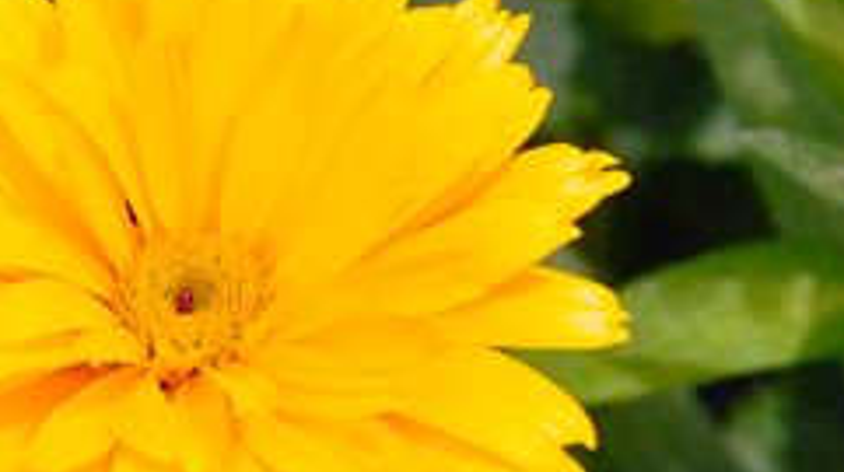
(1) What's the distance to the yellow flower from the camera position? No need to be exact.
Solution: 23cm
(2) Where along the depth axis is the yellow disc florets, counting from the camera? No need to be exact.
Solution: 23cm
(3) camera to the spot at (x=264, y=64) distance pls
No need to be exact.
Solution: 23cm
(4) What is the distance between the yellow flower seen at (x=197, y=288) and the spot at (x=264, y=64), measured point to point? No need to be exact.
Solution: 2cm
